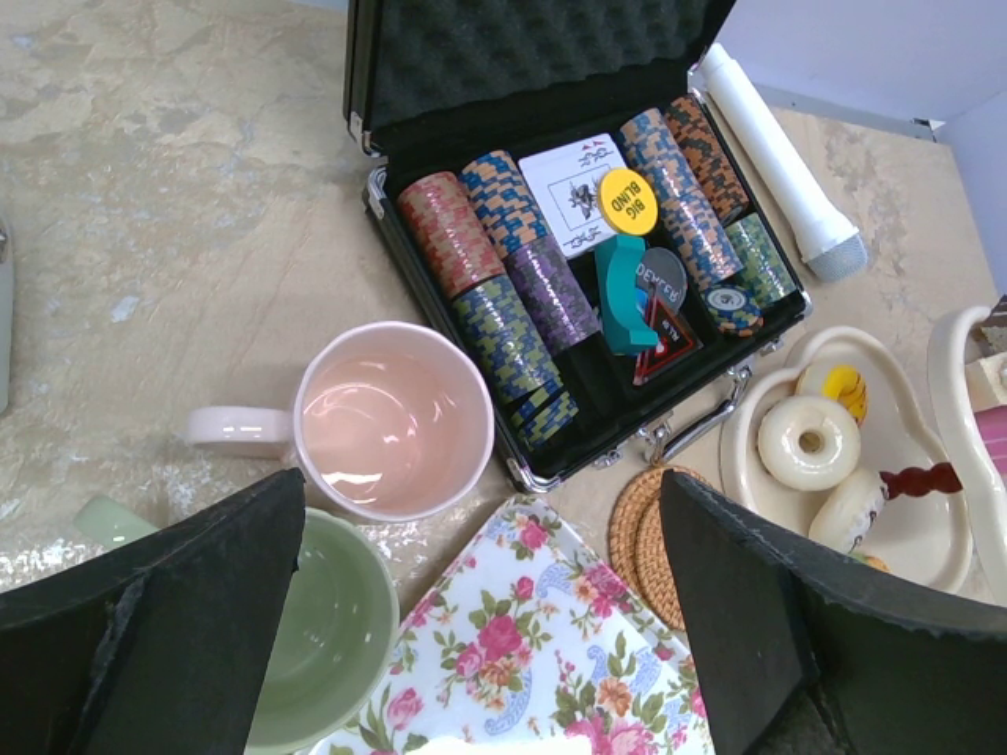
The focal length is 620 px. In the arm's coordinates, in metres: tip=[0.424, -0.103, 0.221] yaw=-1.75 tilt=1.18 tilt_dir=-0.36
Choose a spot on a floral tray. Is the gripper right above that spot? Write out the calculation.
Floral tray: at (529, 645)
Spot straight below the gripper: (372, 519)
Offset right in the image ~ 0.115 m
Offset up in the image ~ -0.061 m
Image right, in the arm's axes = (cos(yaw), sin(yaw)) = (cos(-1.75), sin(-1.75)) = (-0.178, -0.984)
Image up, in the arm's axes = (-sin(yaw), cos(yaw)) = (0.984, -0.178)
Move = offset right * image right + offset up * image up = 0.115 * (-0.178, -0.984) + (-0.061) * (0.984, -0.178) = (-0.080, -0.102) m
Target = tip + move = (0.424, -0.103) + (-0.080, -0.102) = (0.344, -0.205) m
Distance to move = sqrt((-0.080)**2 + (-0.102)**2) = 0.130 m
Lined up (within 0.02 m)? 0.130 >= 0.02, so no
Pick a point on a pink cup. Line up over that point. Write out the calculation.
Pink cup: at (386, 428)
Spot straight below the gripper: (372, 519)
Offset right in the image ~ 0.021 m
Offset up in the image ~ 0.057 m
Image right, in the arm's axes = (cos(yaw), sin(yaw)) = (cos(-1.75), sin(-1.75)) = (-0.178, -0.984)
Image up, in the arm's axes = (-sin(yaw), cos(yaw)) = (0.984, -0.178)
Move = offset right * image right + offset up * image up = 0.021 * (-0.178, -0.984) + 0.057 * (0.984, -0.178) = (0.052, -0.031) m
Target = tip + move = (0.424, -0.103) + (0.052, -0.031) = (0.476, -0.134) m
Distance to move = sqrt(0.052**2 + (-0.031)**2) = 0.061 m
Lined up already (within 0.02 m)? 0.061 >= 0.02, so no
